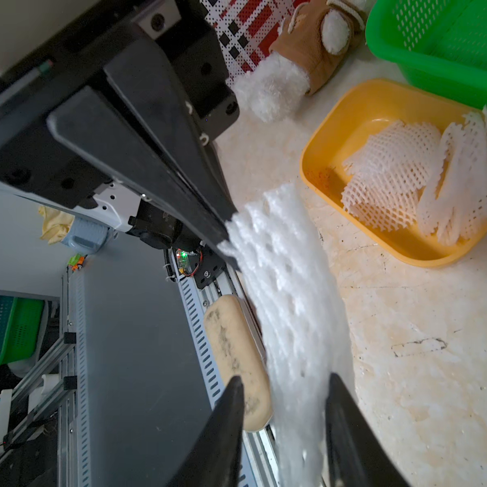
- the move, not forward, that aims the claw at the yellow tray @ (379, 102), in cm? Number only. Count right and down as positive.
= +14.0, -7.7
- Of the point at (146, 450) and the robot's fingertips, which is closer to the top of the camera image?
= the robot's fingertips
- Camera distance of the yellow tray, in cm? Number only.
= 38.7
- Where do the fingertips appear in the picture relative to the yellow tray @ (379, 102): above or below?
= below
